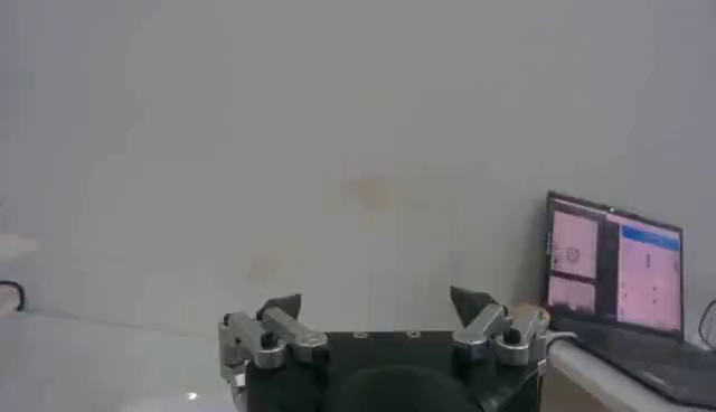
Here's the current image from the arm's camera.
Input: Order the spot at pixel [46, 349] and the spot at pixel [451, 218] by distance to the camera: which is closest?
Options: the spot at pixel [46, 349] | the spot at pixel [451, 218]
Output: the spot at pixel [46, 349]
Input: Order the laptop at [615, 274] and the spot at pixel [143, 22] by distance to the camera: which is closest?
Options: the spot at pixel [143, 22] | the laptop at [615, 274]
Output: the spot at pixel [143, 22]
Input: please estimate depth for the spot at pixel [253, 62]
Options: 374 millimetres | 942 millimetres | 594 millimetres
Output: 594 millimetres
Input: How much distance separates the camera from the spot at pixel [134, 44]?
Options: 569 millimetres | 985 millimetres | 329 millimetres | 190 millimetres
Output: 569 millimetres
